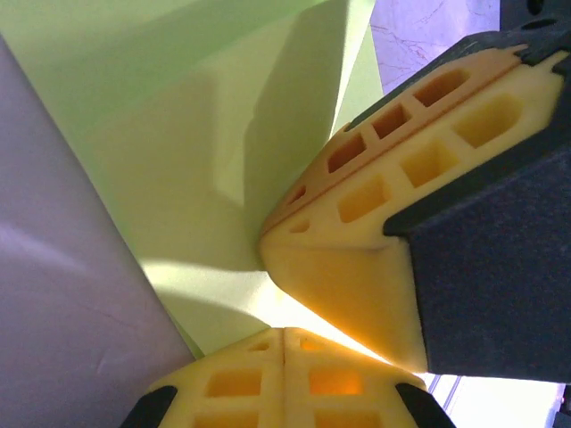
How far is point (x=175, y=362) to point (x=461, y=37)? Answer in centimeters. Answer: That's roughly 17.5 centimeters.
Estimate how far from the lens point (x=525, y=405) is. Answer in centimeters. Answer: Its depth is about 39.2 centimeters.
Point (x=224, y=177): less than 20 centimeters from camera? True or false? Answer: True.
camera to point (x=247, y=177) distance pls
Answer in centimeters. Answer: Looks like 8.2 centimeters.
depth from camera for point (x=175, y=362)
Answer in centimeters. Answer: Close to 7.5 centimeters.
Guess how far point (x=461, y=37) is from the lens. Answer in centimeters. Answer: Estimated at 15.8 centimeters.
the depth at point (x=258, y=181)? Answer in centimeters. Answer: The camera is 8.5 centimeters from point (x=258, y=181).
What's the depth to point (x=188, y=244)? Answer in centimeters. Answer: About 7.3 centimeters.
